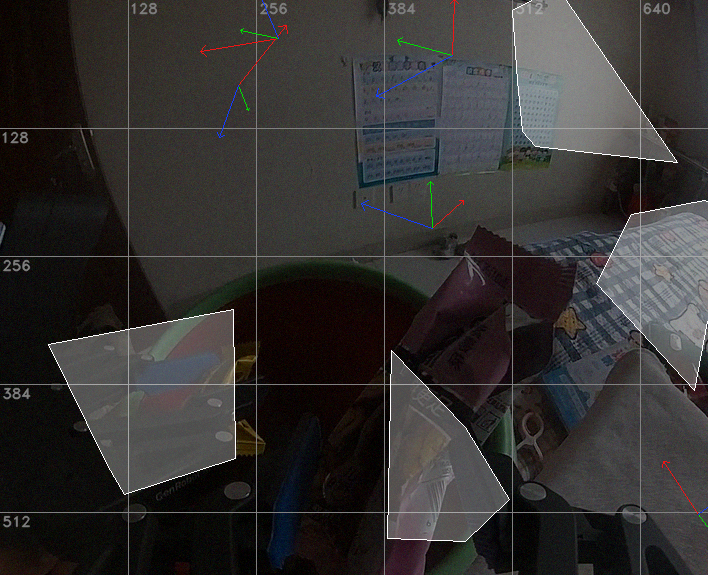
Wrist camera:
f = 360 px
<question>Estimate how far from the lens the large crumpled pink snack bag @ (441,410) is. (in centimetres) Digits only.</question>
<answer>9</answer>
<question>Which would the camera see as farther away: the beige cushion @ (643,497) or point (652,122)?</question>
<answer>point (652,122)</answer>
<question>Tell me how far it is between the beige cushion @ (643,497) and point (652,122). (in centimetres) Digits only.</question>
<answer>290</answer>
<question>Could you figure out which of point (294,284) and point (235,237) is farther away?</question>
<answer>point (235,237)</answer>
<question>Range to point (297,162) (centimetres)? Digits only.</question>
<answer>135</answer>
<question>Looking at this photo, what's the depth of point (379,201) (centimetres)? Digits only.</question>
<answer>159</answer>
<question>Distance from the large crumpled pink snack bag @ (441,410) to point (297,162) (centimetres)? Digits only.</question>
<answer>139</answer>
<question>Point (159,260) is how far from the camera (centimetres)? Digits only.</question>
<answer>135</answer>
